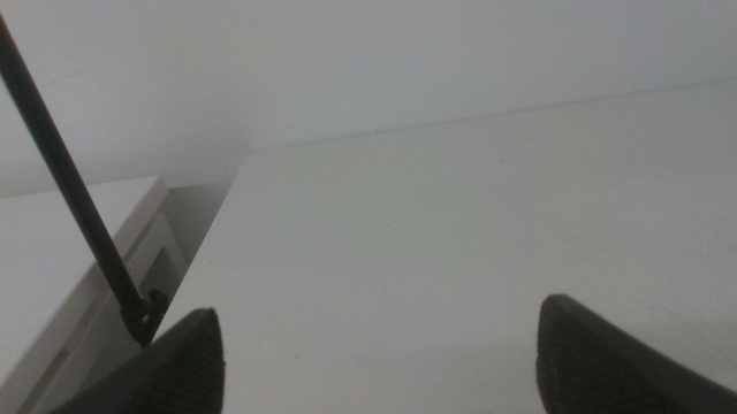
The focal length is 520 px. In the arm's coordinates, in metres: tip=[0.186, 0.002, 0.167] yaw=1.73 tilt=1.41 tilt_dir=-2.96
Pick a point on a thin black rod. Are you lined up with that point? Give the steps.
Thin black rod: pixel (69, 190)
Going straight down, the gripper lands: below the picture
Error right in the picture ≈ -0.246 m
Error up in the picture ≈ 0.269 m
Picture right, in the arm's axes = (cos(yaw), sin(yaw)) = (cos(1.73), sin(1.73)) = (-0.159, 0.987)
Picture up, in the arm's axes = (-sin(yaw), cos(yaw)) = (-0.987, -0.159)
Move = error right × picture right + error up × picture up = -0.246 × (-0.159, 0.987) + 0.269 × (-0.987, -0.159) = (-0.226, -0.286) m
New position = tip + move = (0.186, 0.002) + (-0.226, -0.286) = (-0.040, -0.284) m
Distance to move = √((-0.226)² + (-0.286)²) = 0.365 m
Lined up (within 0.02 m)? 0.365 ≥ 0.02, so no
